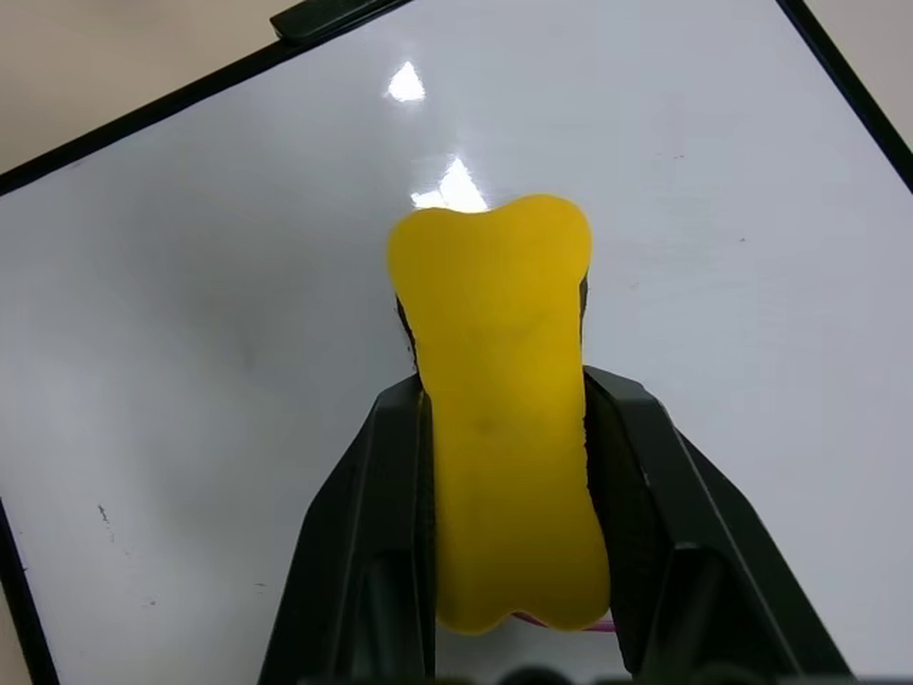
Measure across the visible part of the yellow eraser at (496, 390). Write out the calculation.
Actual span ≈ 6.3 cm
Endpoints: (487, 212), (509, 614)
Span in the image = √((509 - 487)² + (614 - 212)²) = 403 px
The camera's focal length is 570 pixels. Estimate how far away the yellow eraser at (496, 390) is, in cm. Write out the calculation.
Depth = focal length × actual span / span in the image = 570 × 6.3 / 403 = 8.9 cm
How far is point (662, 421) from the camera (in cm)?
7.7
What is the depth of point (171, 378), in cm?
12.4
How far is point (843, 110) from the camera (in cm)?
13.5
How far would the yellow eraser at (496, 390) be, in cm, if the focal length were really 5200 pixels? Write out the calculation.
Depth = focal length × actual span / span in the image = 5200 × 6.3 / 403 = 81.3 cm
